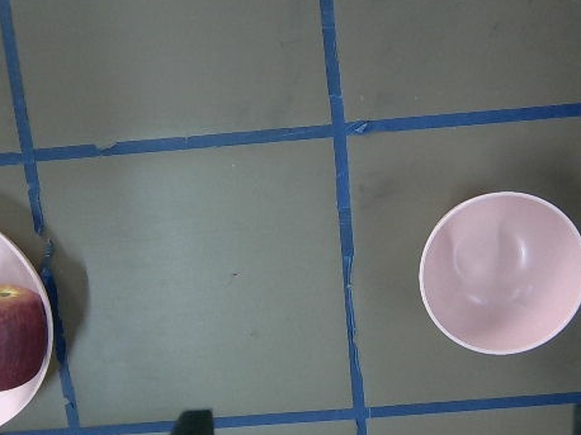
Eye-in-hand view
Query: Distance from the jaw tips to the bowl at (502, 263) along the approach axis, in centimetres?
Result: about 30.7 centimetres
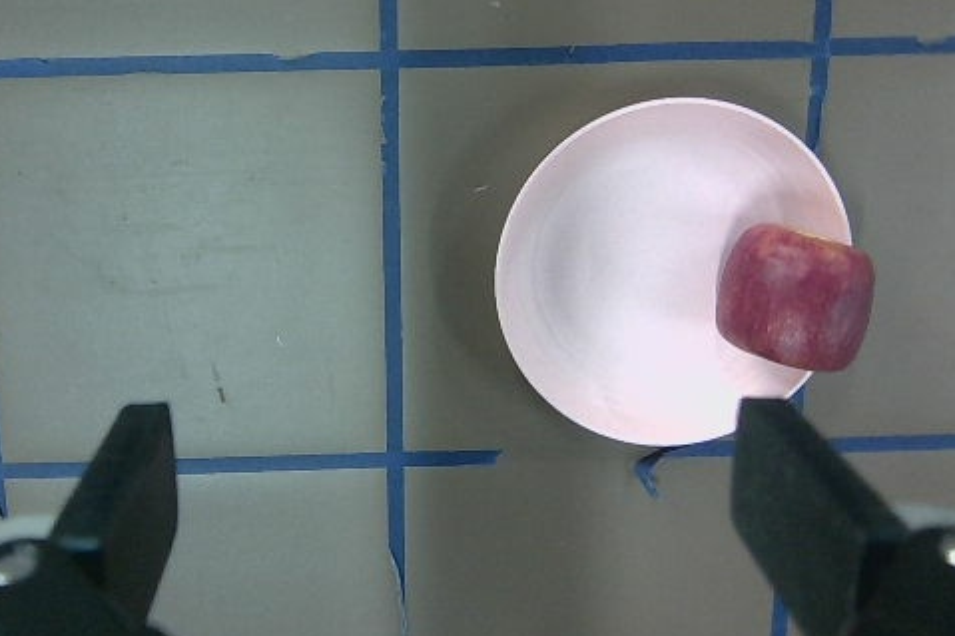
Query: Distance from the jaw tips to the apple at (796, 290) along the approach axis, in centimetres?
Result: about 30.6 centimetres
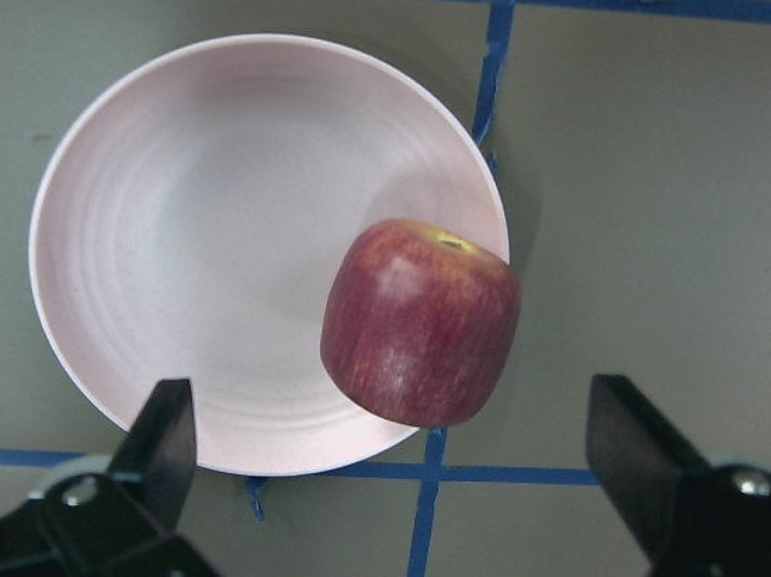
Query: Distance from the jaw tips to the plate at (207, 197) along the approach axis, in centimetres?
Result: about 13.5 centimetres
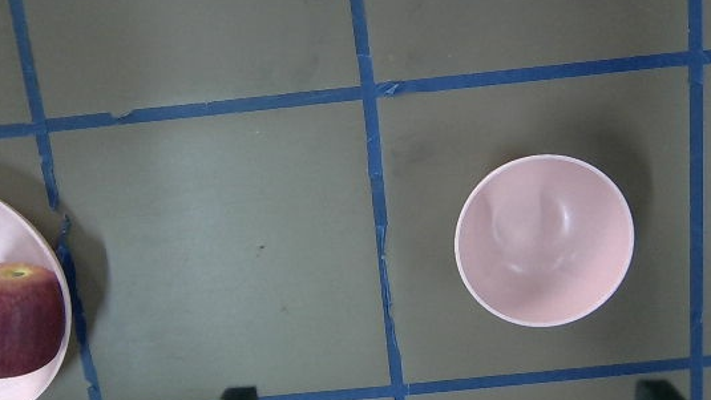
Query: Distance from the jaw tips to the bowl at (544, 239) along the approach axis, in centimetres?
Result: about 30.2 centimetres
